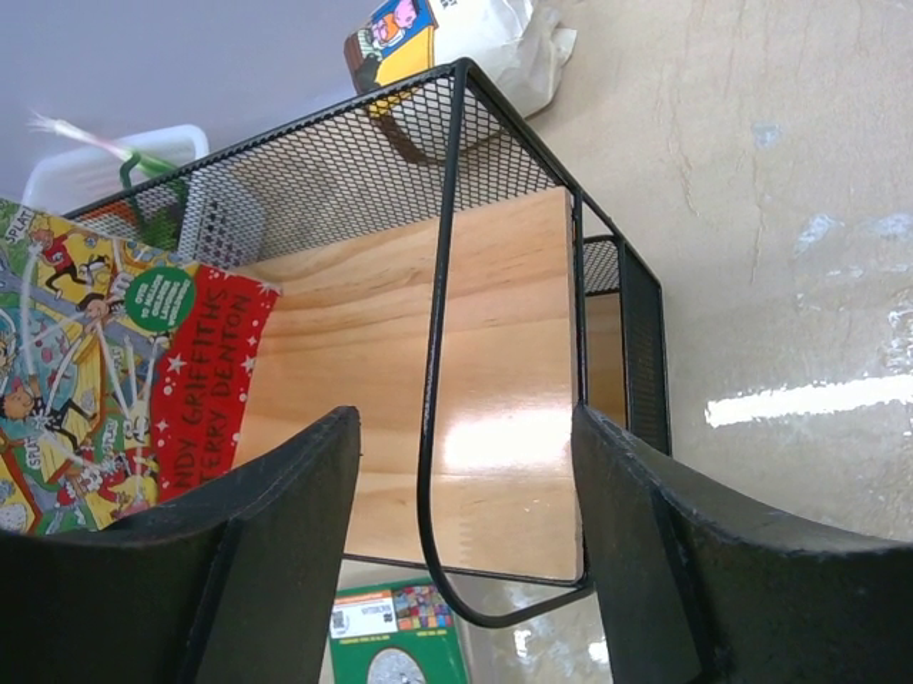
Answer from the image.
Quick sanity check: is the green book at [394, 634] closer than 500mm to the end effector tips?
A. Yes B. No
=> A
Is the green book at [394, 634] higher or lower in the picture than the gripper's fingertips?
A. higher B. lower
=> B
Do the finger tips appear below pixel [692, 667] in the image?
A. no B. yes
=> A
